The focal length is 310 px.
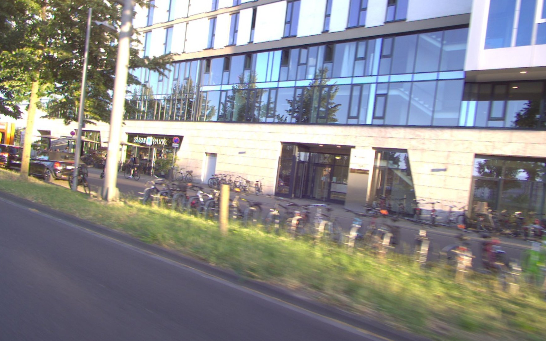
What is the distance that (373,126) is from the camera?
18145 millimetres

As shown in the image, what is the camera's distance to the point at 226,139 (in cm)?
2339

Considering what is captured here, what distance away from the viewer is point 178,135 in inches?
1029

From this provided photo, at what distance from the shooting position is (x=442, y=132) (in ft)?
52.7

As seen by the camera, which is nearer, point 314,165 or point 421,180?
point 421,180

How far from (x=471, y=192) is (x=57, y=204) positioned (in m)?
17.5

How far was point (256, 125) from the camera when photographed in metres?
22.0

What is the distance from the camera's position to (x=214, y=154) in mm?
24257

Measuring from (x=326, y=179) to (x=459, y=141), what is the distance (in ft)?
37.0

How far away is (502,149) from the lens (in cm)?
1478

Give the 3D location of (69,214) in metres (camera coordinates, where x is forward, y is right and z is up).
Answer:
(7.21, -4.90, -1.02)

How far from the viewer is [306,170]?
22.3 m

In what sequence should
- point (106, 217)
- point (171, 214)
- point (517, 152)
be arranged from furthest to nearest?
point (517, 152) > point (171, 214) > point (106, 217)

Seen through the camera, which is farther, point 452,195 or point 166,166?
point 166,166

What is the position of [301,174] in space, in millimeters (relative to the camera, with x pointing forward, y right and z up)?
(22040, 2058, -280)

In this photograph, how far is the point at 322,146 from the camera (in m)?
20.7

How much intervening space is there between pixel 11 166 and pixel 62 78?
9026 millimetres

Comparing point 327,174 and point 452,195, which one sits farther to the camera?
point 327,174

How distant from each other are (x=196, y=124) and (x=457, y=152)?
18.4 metres

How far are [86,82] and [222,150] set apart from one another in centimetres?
1146

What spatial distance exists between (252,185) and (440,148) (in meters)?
11.8

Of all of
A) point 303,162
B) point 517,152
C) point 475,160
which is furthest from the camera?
point 303,162

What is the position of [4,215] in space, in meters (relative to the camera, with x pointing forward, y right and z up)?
(6.91, -6.21, -0.99)
